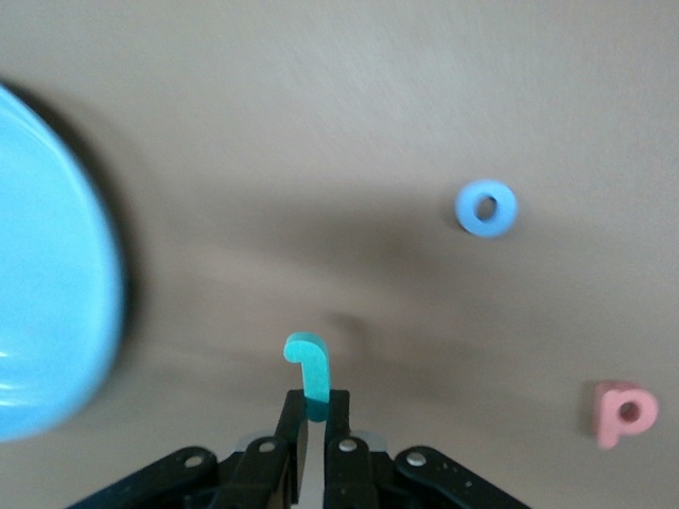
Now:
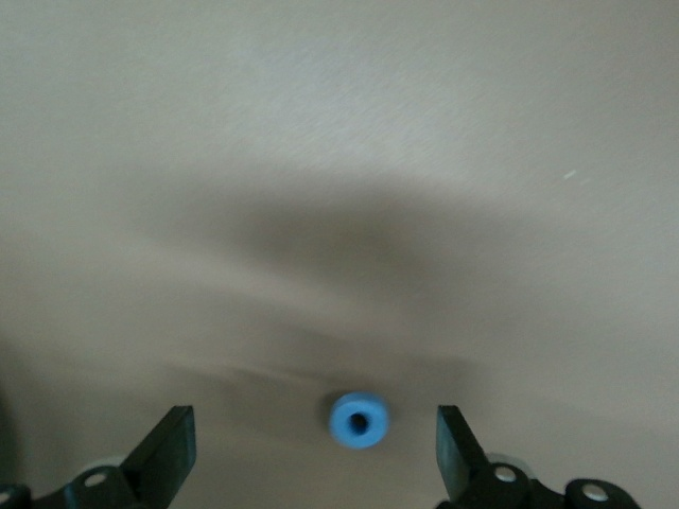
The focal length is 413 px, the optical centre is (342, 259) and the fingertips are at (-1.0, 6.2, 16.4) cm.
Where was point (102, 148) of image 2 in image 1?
out of view
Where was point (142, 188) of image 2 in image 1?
out of view
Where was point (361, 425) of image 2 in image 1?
[490, 208]
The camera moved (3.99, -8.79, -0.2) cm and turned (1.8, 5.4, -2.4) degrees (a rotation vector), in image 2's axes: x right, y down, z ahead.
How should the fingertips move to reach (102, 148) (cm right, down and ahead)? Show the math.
In image 1: out of view, so can't triangulate
Estimated depth ~ 17.1 cm
Right of the camera ~ -10.1 cm
Down from the camera ~ -4.6 cm
Offset = (right, down, depth) - fingertips = (-10.1, -4.6, 17.1) - (-1.0, 6.2, 16.4) = (-9.1, -10.8, 0.7) cm
Would closing now pinch that exact spot? no
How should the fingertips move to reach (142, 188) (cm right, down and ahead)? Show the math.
In image 1: out of view, so can't triangulate
Estimated depth ~ 17.4 cm
Right of the camera = (x - centre x) * depth / focal length = (142 - 342) * 17.4 / 413 = -8.4 cm
Down from the camera = (y - centre y) * depth / focal length = (188 - 259) * 17.4 / 413 = -3.0 cm
Offset = (right, down, depth) - fingertips = (-8.4, -3.0, 17.4) - (-1.0, 6.2, 16.4) = (-7.4, -9.2, 1.0) cm
Would closing now pinch that exact spot? no
